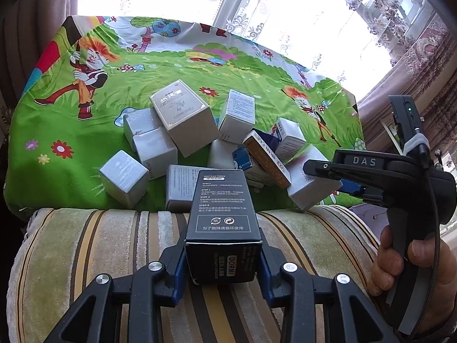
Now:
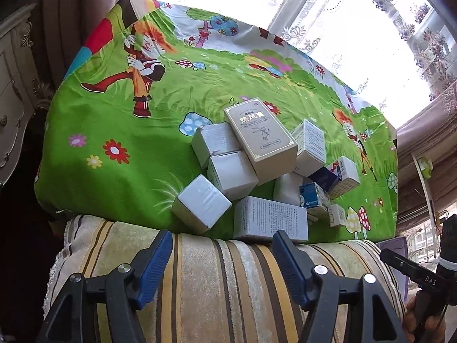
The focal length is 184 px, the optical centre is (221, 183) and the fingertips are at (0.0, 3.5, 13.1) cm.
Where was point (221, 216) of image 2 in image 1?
[143, 185]
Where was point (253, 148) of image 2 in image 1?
[168, 119]
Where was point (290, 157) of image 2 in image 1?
[206, 121]
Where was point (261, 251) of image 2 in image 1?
[183, 216]
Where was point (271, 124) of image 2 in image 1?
[187, 97]
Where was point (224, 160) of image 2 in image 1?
[144, 137]
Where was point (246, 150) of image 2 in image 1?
[163, 123]
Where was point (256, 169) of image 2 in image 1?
[173, 138]
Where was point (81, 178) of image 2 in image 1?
[34, 175]
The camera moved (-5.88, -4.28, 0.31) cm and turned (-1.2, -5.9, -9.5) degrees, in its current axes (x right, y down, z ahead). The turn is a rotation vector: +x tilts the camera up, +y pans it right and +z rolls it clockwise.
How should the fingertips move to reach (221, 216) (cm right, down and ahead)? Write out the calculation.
Same point in image 1: (143, 185)
Lens distortion: too large to triangulate
Estimated depth ≈ 15.9 cm
Right of the camera = (x - centre x) × depth / focal length = (221 - 221) × 15.9 / 184 = 0.0 cm
Down from the camera = (y - centre y) × depth / focal length = (216 - 183) × 15.9 / 184 = 2.9 cm
From the fingertips = (right, down, depth) - fingertips = (0.0, 2.9, 15.9) - (0.0, 3.5, 13.1) = (0.0, -0.6, 2.8) cm
Between the fingers? no
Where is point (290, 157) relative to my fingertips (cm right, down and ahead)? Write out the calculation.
Same point in image 1: (206, 121)
Lens distortion: too large to triangulate
Estimated depth ≈ 18.7 cm
Right of the camera ≈ 7.5 cm
Down from the camera ≈ -2.9 cm
From the fingertips = (right, down, depth) - fingertips = (7.5, -2.9, 18.7) - (0.0, 3.5, 13.1) = (7.5, -6.4, 5.6) cm
Between the fingers? no
